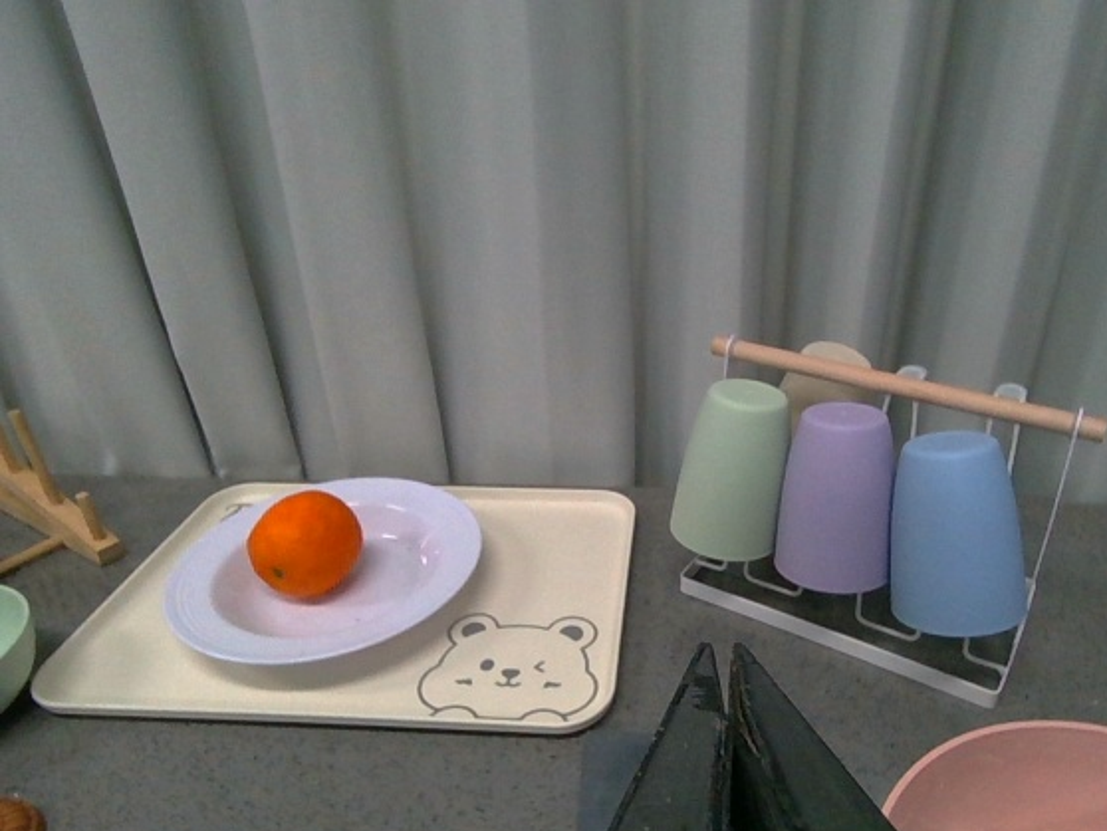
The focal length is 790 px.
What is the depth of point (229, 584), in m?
0.58
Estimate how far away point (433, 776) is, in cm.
45.6
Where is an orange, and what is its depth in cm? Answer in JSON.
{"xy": [306, 540], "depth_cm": 55.5}
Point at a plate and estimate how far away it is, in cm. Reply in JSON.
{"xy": [421, 550], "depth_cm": 63.4}
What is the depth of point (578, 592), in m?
0.60
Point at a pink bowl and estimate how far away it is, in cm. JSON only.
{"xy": [1100, 794], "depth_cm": 35.4}
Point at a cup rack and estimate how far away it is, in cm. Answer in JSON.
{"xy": [858, 625], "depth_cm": 55.1}
